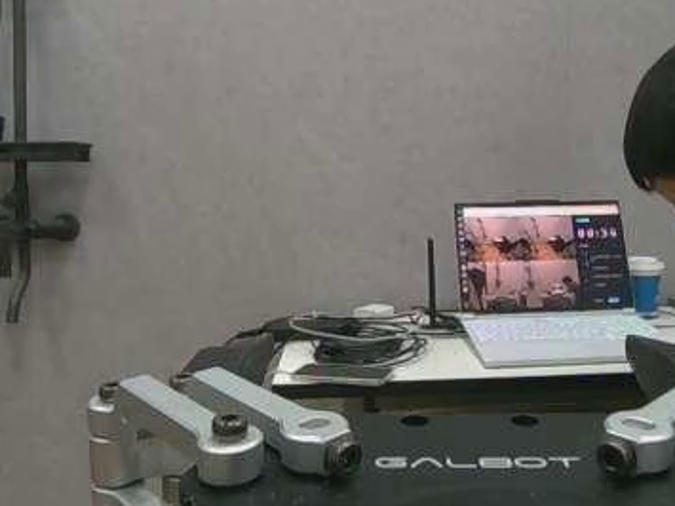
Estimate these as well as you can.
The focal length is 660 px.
Along the viewing direction, how far away is pixel (35, 478) in m? Tell me briefly.
From where the picture was taken, pixel (35, 478) is about 1.50 meters away.

Depth order question: does pixel (413, 341) come after pixel (215, 328) going away from the camera? True or false?
false

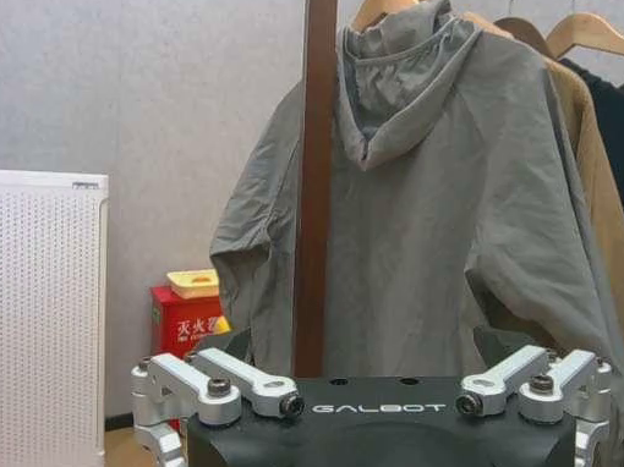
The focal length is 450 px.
Along the viewing direction, how far away is pixel (257, 103) in m? Tell me briefly.
From where the picture was taken, pixel (257, 103) is about 1.90 meters away.

Depth order question: does pixel (55, 287) come after pixel (170, 48) going away from the camera? True or false?
false

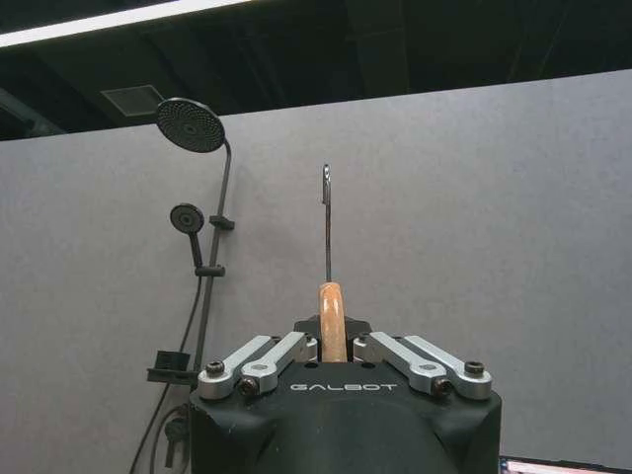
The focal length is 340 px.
Along the viewing direction, how far away is pixel (453, 244) in m? Tell me briefly.
From where the picture was taken, pixel (453, 244) is about 1.02 meters away.

